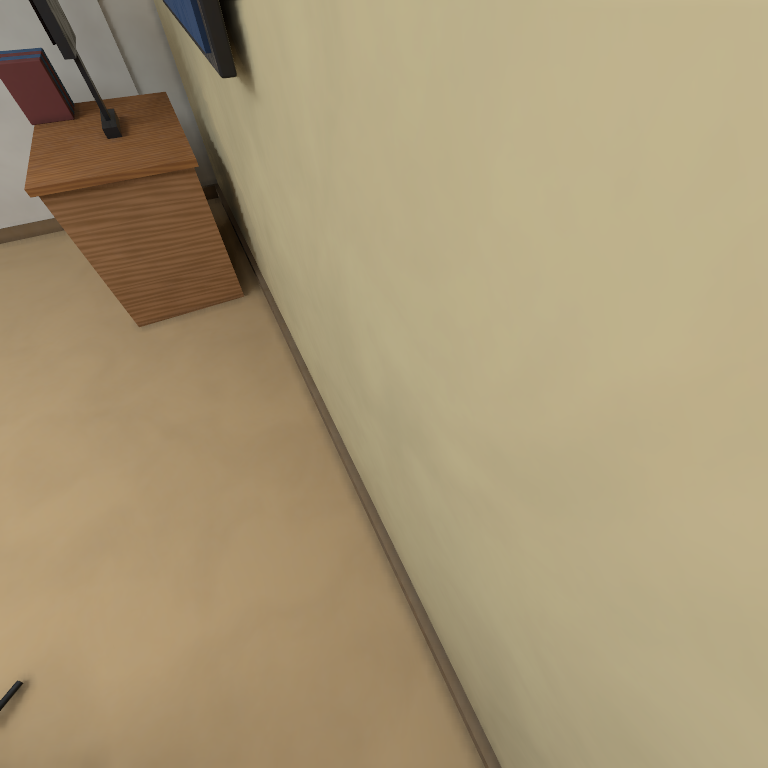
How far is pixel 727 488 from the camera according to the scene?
0.161 metres

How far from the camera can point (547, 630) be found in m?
0.382

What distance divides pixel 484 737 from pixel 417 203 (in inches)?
51.58

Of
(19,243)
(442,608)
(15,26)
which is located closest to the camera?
(442,608)

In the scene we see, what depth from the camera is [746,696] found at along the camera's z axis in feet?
0.628

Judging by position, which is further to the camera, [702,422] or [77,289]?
[77,289]

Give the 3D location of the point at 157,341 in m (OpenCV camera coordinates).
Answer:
(-1.210, -0.227, 1.891)

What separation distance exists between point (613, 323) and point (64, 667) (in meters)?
1.705

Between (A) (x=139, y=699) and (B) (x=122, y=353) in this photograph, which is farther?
(B) (x=122, y=353)

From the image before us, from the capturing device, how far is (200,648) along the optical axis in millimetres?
1132

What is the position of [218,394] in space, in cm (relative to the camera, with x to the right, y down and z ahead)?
(-79.4, 5.0, 169.9)

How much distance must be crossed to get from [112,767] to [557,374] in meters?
1.559

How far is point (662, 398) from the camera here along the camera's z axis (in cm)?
17.3

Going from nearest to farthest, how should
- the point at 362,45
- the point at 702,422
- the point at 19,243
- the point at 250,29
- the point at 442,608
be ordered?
1. the point at 702,422
2. the point at 362,45
3. the point at 250,29
4. the point at 442,608
5. the point at 19,243

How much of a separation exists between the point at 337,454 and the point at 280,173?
1088mm

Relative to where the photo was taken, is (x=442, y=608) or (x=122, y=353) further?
(x=122, y=353)

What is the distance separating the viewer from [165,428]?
5.212 ft

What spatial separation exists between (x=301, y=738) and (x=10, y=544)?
124.7 centimetres

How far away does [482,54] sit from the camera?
0.635ft

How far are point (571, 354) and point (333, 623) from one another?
129.0cm

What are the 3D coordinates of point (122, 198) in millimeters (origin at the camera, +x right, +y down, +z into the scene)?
(-1105, -784, 1496)

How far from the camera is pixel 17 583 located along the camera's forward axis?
122.9 centimetres

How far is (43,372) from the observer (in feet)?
5.778
